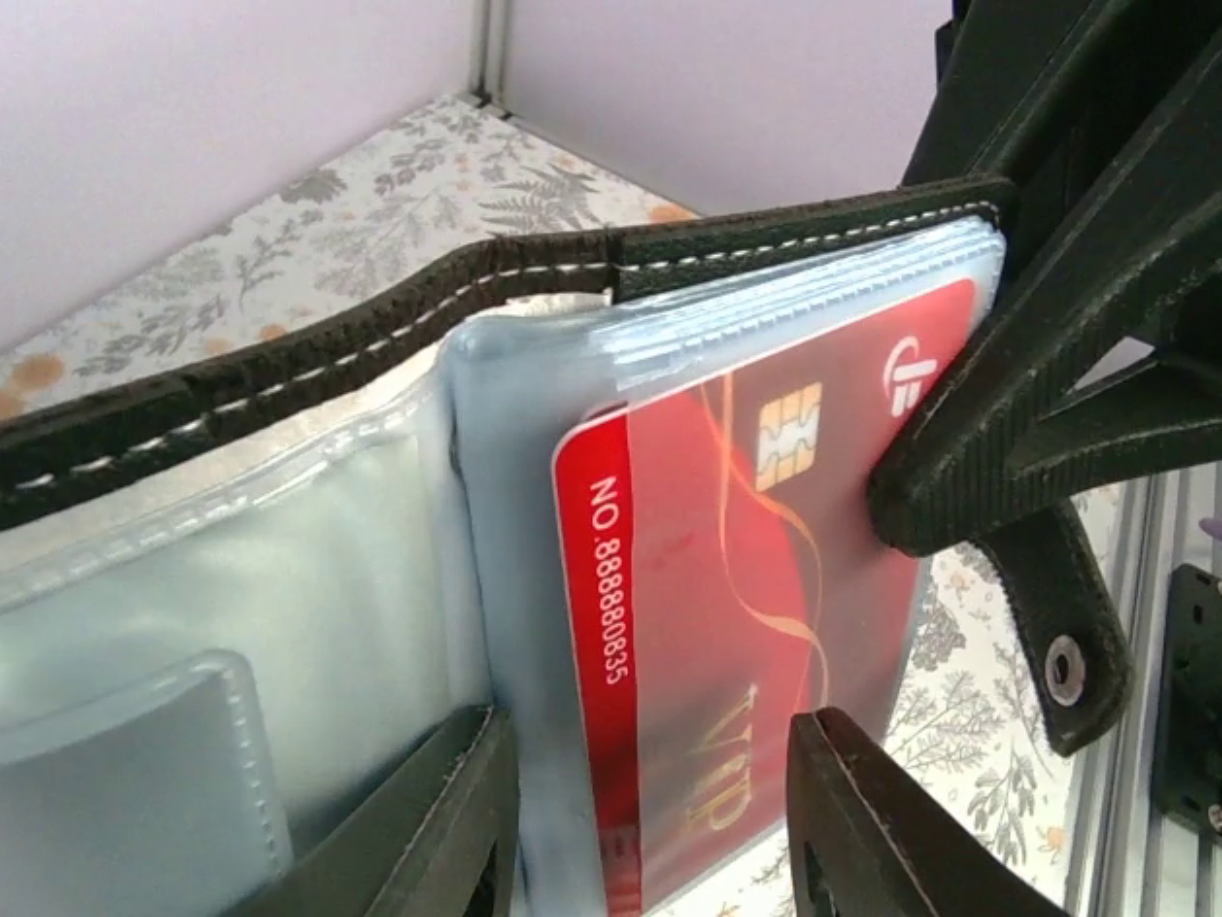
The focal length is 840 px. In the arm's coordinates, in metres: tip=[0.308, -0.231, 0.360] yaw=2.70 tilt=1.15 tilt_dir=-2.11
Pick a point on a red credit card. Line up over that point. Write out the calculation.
Red credit card: pixel (745, 548)
Where the gripper would land: (654, 753)
Gap right in the picture ≈ 0.007 m
Gap up in the picture ≈ 0.016 m
Picture right, in the arm's axes = (cos(yaw), sin(yaw)) = (cos(2.70), sin(2.70)) = (-0.904, 0.427)
Picture up, in the arm's axes = (-sin(yaw), cos(yaw)) = (-0.427, -0.904)
Move = gap right × picture right + gap up × picture up = 0.007 × (-0.904, 0.427) + 0.016 × (-0.427, -0.904) = (-0.013, -0.011) m
Target = tip + move = (0.308, -0.231) + (-0.013, -0.011) = (0.295, -0.242) m
Length of the move = √((-0.013)² + (-0.011)²) = 0.017 m
Lined up before moving (within 0.02 m)? 0.017 < 0.02, so yes
